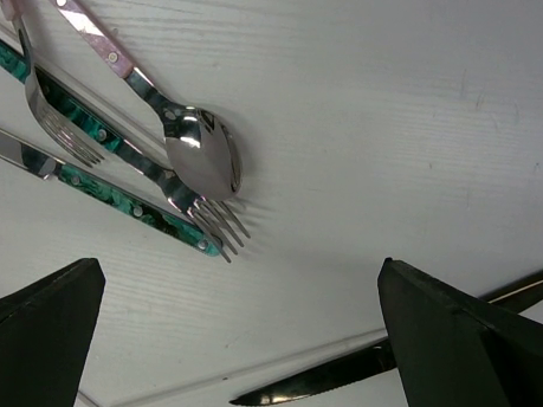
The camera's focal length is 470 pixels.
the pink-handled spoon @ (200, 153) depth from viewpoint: 260 mm
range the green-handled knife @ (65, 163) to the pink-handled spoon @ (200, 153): 97 mm
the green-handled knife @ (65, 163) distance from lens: 291 mm
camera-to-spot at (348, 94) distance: 268 mm
